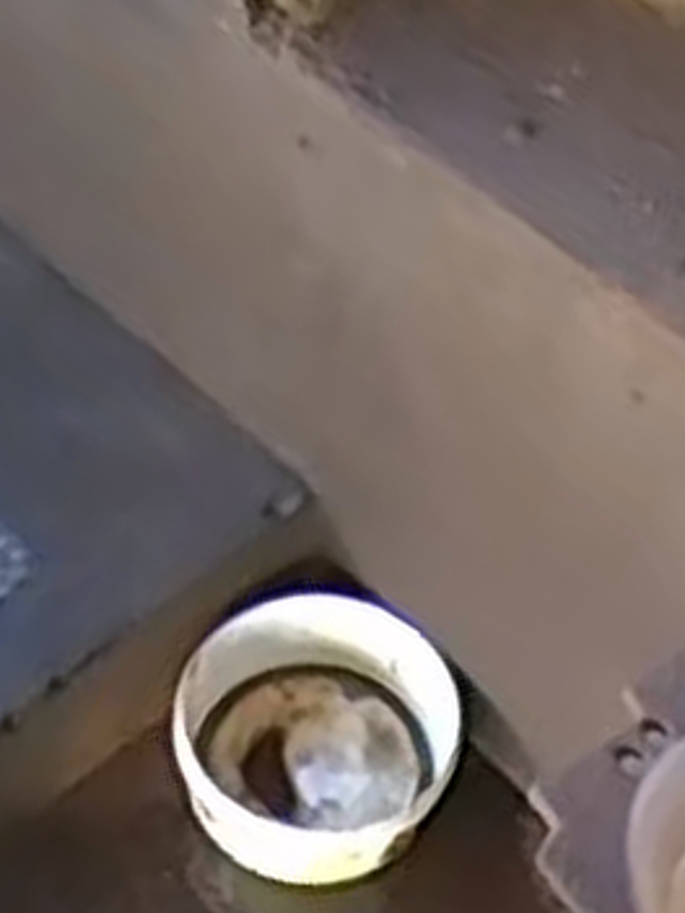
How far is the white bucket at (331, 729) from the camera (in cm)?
146.8
